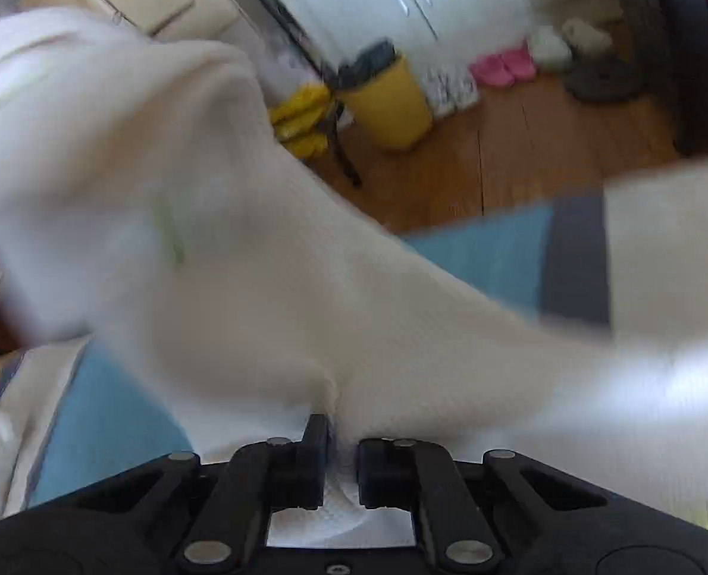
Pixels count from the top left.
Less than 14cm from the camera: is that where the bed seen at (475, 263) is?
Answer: no
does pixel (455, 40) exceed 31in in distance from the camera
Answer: yes
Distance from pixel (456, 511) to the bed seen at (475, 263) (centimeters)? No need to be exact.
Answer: 19cm
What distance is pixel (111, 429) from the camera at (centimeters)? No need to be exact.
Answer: 36cm
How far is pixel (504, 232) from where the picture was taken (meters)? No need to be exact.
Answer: 0.24m
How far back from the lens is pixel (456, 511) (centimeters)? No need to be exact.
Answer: 6cm
